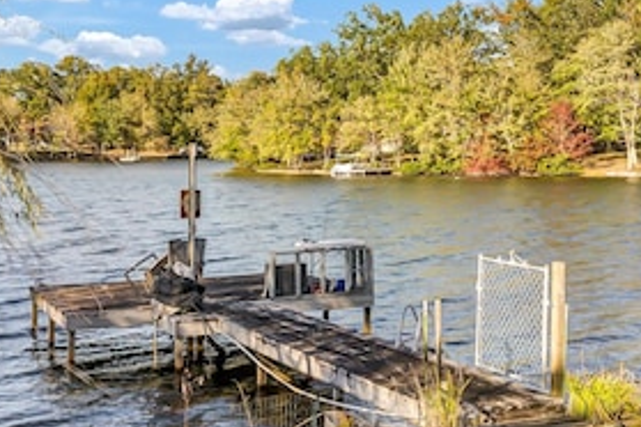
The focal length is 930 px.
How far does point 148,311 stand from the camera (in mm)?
20640

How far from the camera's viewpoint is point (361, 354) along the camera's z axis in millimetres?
15074

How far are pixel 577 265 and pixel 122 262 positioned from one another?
622 inches

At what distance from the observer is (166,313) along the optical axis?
19667mm

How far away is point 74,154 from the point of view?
302 centimetres

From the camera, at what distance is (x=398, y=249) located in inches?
1432

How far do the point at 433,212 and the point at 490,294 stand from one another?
2571 centimetres

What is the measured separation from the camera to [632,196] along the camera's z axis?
5365 cm

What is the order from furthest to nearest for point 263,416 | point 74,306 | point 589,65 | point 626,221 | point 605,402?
point 589,65
point 626,221
point 74,306
point 263,416
point 605,402

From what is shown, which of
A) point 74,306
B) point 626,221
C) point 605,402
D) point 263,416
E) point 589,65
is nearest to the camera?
point 605,402

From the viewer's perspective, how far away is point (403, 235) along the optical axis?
133 feet

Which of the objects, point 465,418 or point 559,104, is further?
point 559,104

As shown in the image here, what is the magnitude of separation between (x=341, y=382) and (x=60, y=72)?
11.5 meters

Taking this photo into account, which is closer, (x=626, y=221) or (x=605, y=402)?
(x=605, y=402)

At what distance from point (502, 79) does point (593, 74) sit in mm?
8786

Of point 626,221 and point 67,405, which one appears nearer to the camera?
point 67,405

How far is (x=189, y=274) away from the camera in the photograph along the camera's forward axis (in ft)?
68.6

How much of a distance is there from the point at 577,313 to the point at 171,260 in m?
10.4

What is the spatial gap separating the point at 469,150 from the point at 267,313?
5938 cm

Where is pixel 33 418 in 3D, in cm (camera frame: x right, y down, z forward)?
(-487, 347, 1643)

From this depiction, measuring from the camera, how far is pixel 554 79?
77862 mm

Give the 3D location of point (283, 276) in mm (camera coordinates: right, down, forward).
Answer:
(-797, 1380, 20906)

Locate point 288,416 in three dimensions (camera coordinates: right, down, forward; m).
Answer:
(-0.53, 3.46, 16.29)
